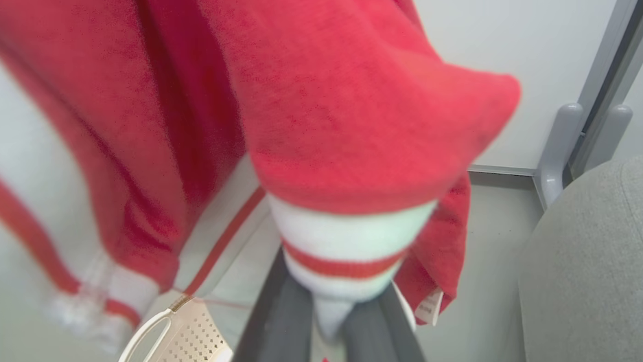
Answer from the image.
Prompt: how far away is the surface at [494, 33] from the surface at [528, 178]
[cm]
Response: 40.3 cm

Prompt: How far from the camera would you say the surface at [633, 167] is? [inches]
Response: 13.1 in

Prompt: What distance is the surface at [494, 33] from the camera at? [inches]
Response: 21.0 in

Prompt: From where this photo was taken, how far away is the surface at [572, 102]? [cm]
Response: 57.7 cm

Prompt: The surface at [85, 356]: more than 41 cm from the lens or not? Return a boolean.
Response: true

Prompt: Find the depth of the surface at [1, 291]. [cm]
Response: 72.0 cm

